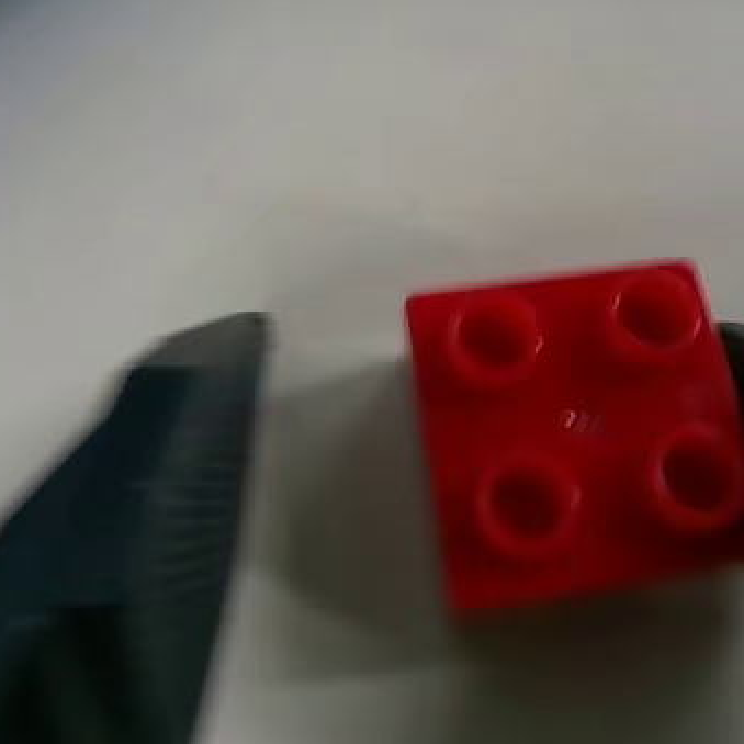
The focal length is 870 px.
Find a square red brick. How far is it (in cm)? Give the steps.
Pixel: (582, 431)
Edges: (562, 275), (612, 590)
Span in pixels = √((612 − 562)² + (590 − 275)²) = 319 px
Real span ≈ 3.2 cm
Distance = focal length × real span / span in pixels = 870 × 3.2 / 319 = 8.7 cm
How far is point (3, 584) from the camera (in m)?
0.063
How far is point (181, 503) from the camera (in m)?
0.070
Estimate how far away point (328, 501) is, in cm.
10.1
